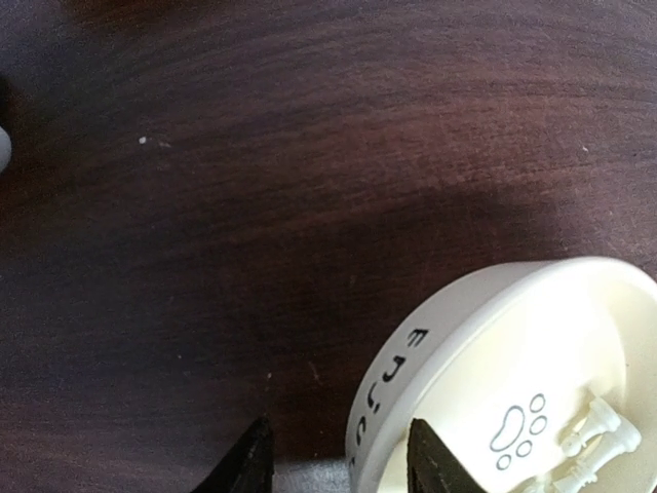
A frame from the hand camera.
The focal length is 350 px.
For the log: distance between point 153,430 and point 506,136, in cm?
Roughly 16.7 cm
I'd like to know the distance between point 454,290 and point 204,85. Report lengths in cm.
Roughly 10.6 cm
Work out how far point 100,451 is from the camera's viewpoint. Report lengths in cm.
Roughly 9.9 cm
depth from camera for point 454,290
Report lengths in cm.
Roughly 9.6 cm
